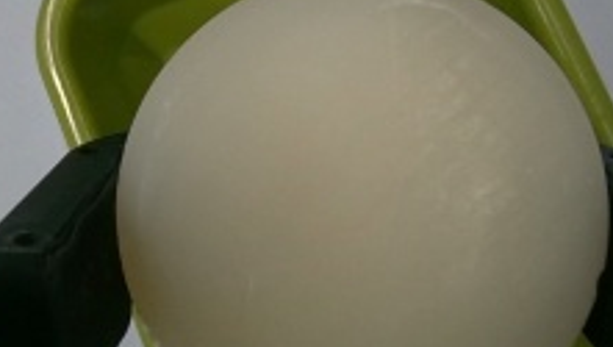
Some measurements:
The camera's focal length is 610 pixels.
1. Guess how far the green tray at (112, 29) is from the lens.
0.121 metres
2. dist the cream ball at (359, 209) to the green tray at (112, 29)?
0.075 metres
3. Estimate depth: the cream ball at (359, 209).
0.072 metres
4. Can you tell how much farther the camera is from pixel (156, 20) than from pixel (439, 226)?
0.056 metres
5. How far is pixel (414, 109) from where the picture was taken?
0.071 metres
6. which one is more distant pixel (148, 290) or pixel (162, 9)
pixel (162, 9)
